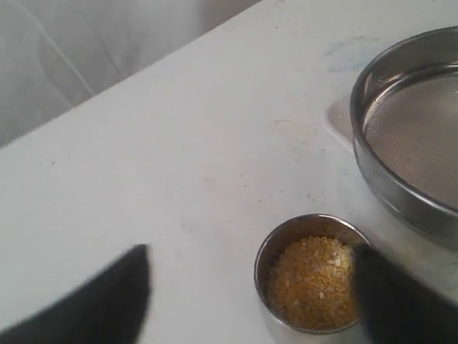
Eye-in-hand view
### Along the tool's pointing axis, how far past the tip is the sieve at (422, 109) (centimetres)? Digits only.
24.5

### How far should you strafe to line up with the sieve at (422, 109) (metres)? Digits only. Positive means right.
0.158

